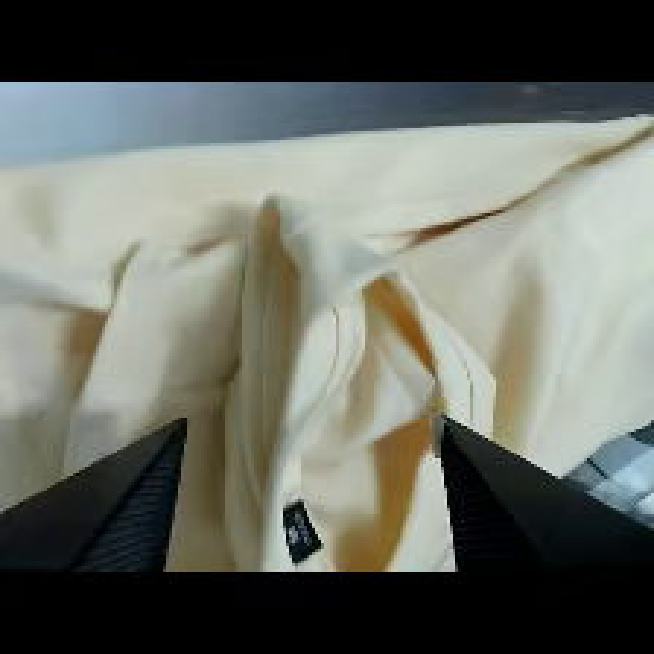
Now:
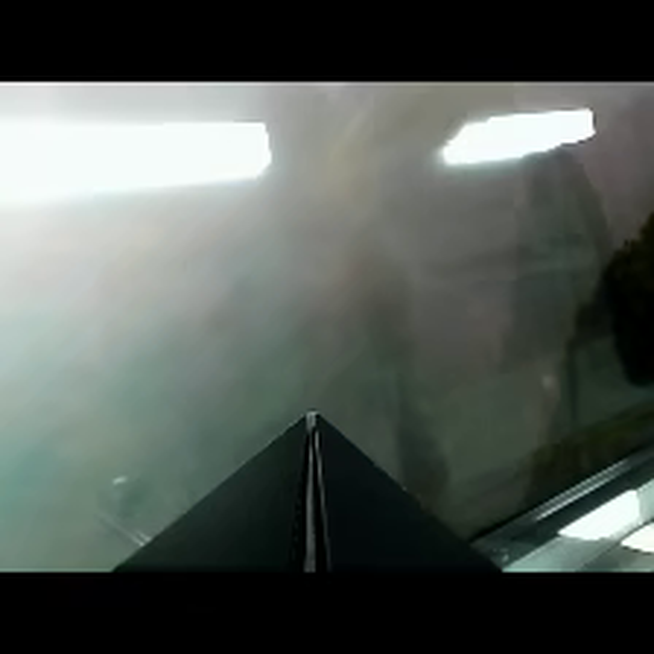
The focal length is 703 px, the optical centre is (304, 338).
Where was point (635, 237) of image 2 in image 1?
out of view
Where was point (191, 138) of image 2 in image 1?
out of view
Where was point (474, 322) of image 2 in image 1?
out of view
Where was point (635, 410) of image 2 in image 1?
out of view
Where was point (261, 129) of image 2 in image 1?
out of view
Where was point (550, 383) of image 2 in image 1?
out of view
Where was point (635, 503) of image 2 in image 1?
out of view
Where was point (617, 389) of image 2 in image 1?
out of view
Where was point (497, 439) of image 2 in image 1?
out of view
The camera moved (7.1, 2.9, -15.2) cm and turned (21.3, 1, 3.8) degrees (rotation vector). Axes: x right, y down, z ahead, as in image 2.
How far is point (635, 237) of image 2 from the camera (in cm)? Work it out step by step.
Same point in image 1: out of view, so can't triangulate
Estimated depth ≈ 65.2 cm
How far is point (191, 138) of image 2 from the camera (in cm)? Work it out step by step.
Same point in image 1: out of view, so can't triangulate
Estimated depth ≈ 41.0 cm
